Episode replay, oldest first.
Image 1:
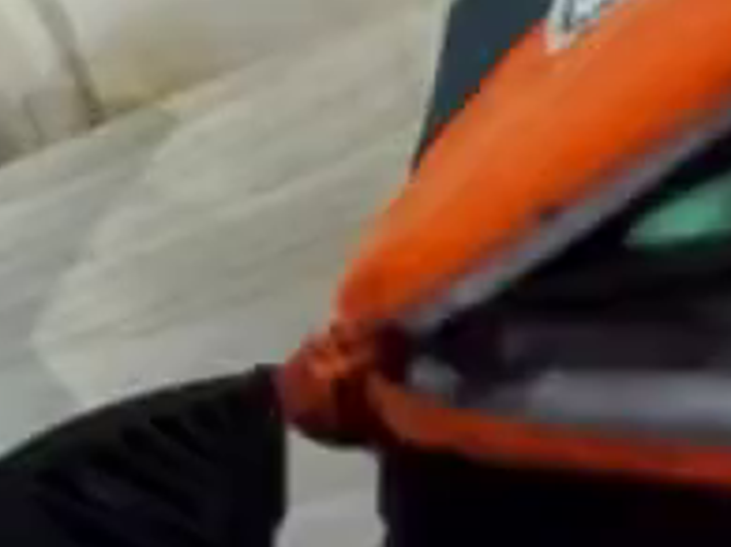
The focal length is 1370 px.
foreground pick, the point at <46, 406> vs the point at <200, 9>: The point at <200, 9>
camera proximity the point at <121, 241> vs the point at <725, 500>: The point at <725, 500>
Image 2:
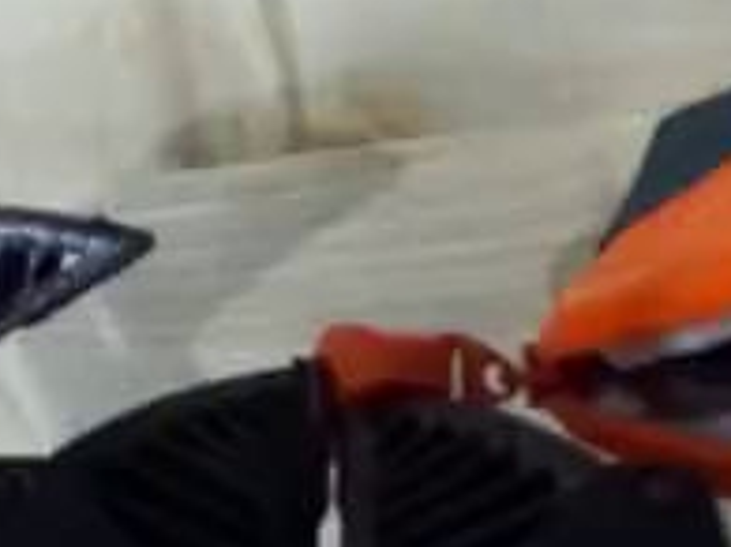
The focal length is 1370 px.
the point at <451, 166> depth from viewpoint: 0.308 meters
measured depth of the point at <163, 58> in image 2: 0.346 meters
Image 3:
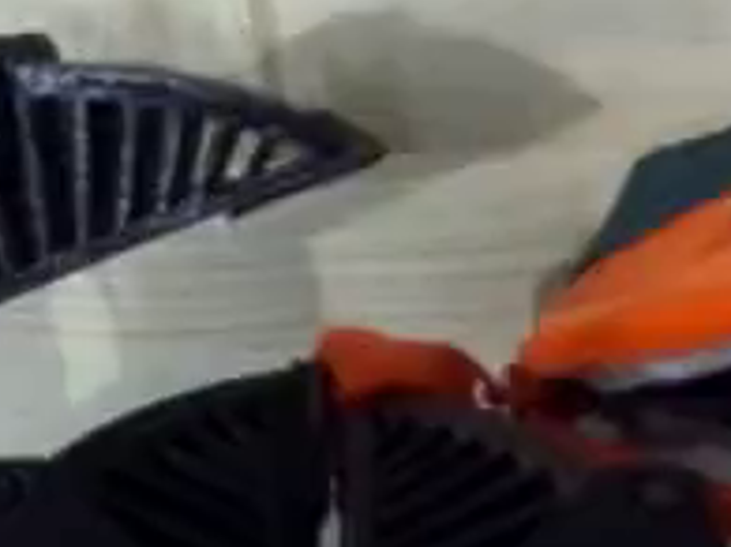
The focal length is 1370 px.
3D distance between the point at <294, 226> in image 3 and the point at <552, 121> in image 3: 0.070 meters
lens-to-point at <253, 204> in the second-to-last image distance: 0.338 meters
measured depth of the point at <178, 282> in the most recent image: 0.351 meters
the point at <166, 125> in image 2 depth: 0.348 meters
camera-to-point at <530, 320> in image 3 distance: 0.306 meters
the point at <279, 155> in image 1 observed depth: 0.272 meters
